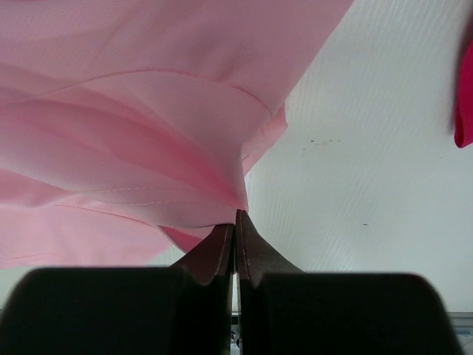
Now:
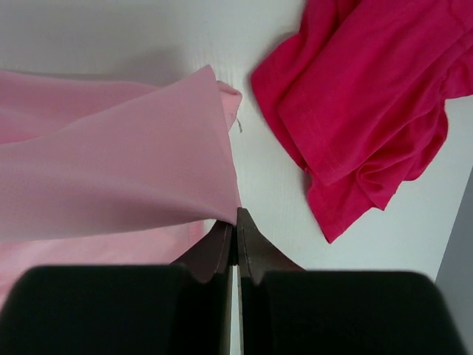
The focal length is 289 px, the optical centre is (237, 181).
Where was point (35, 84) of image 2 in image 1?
out of view
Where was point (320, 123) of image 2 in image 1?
out of view
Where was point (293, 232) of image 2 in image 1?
[406, 114]
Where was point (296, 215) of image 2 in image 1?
[426, 83]
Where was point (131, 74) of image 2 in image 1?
out of view
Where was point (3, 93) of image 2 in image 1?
out of view
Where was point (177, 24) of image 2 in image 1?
out of view
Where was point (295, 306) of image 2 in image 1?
on the gripper
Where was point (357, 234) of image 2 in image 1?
out of view
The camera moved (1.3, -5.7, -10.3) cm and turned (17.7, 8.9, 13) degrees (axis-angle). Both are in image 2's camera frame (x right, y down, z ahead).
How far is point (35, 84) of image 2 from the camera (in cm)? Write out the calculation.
In image 1: out of view, so can't triangulate
Estimated depth ≈ 19.1 cm
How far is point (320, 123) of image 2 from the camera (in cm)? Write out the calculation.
In image 1: out of view, so can't triangulate
Estimated depth ≈ 22.4 cm
